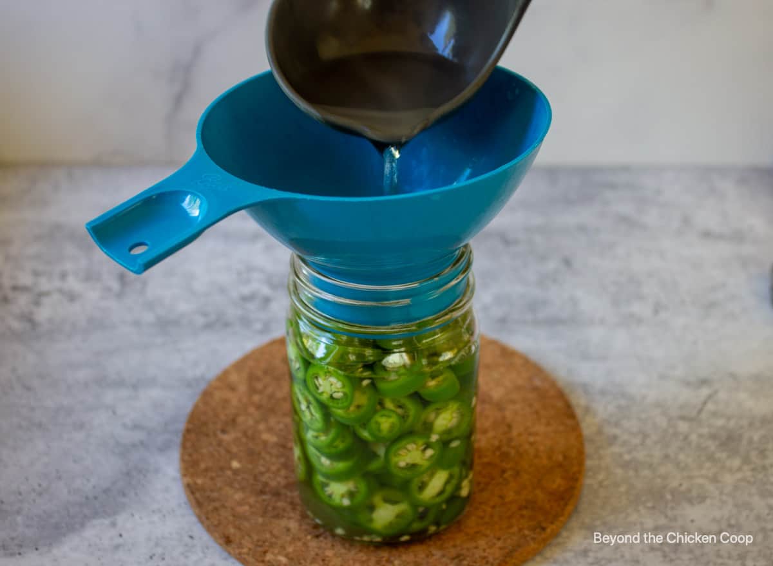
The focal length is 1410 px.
I'm about to grab the glass jar seen at [384, 401]. How wide is it?
Answer: ~0.084 metres
Tell me how long the jar neck is, end to end.
Answer: ~0.081 metres
how long is the funnel handle
Answer: ~0.073 metres
